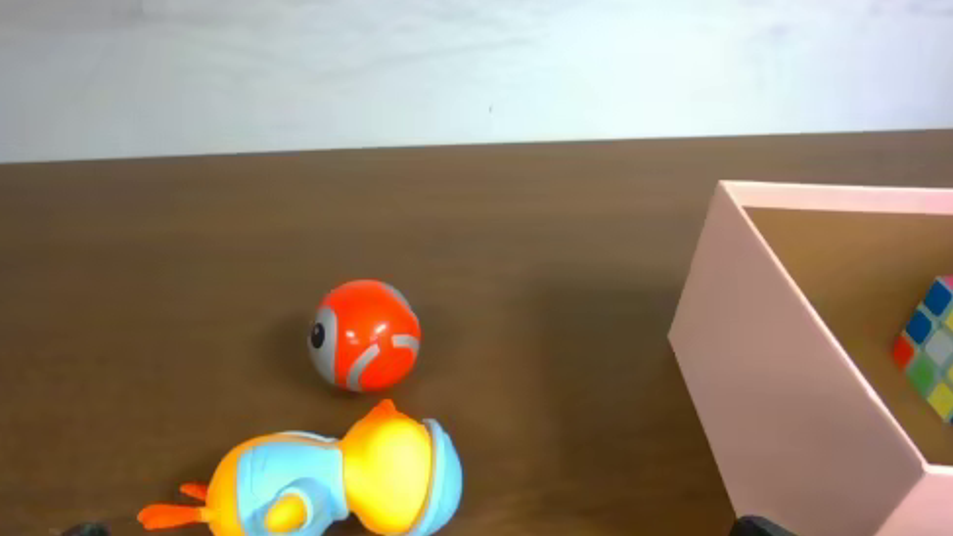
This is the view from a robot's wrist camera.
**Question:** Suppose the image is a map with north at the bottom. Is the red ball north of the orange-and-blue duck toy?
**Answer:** no

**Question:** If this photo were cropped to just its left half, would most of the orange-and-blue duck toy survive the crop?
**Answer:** yes

